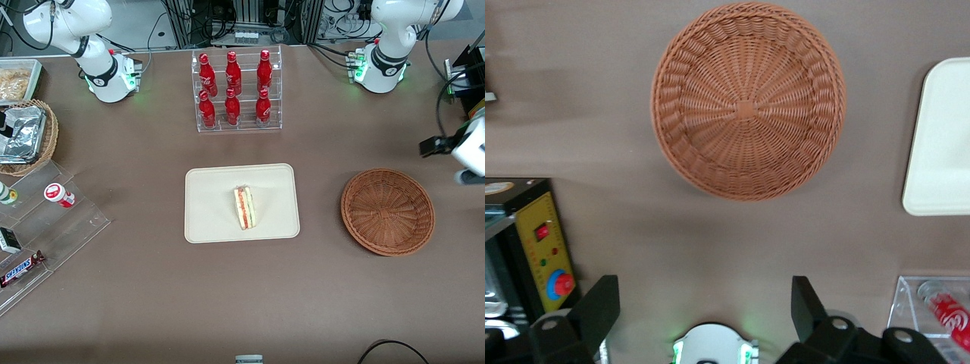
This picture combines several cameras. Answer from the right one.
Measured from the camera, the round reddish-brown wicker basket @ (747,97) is 474mm away.
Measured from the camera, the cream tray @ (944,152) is 498mm away.
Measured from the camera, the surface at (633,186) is 563mm away.
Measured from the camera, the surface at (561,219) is 600mm away.
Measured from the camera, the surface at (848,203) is 548mm away.
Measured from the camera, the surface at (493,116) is 526mm away.
